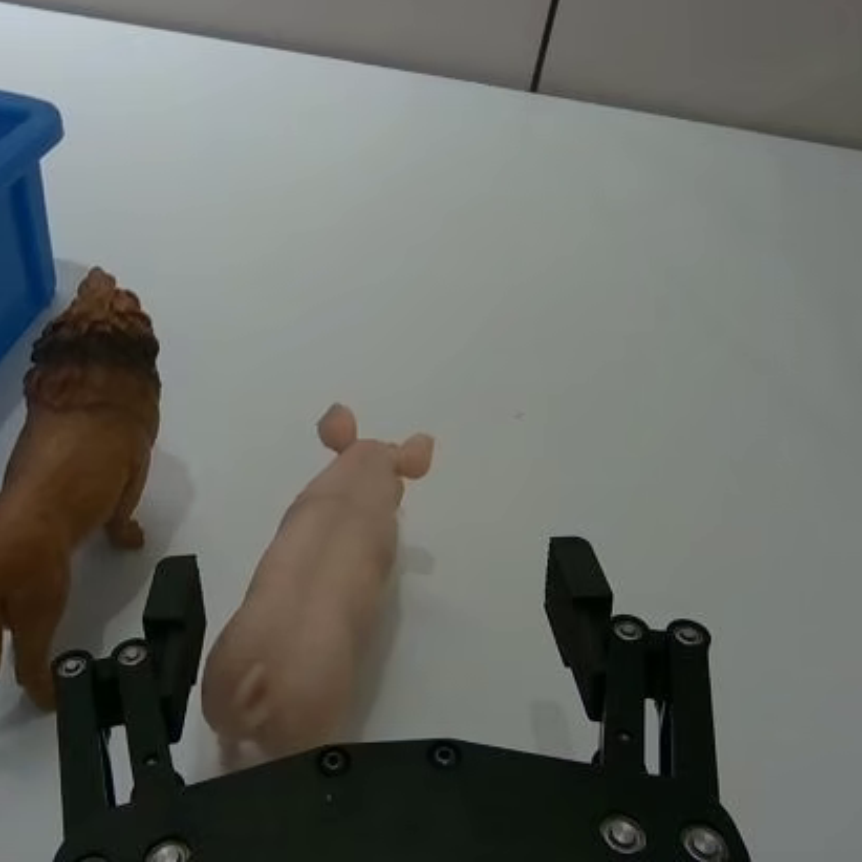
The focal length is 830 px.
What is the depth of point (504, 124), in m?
0.465
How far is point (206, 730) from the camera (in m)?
0.198
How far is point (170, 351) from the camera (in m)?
0.303
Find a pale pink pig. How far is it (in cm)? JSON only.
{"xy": [282, 667], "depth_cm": 17.9}
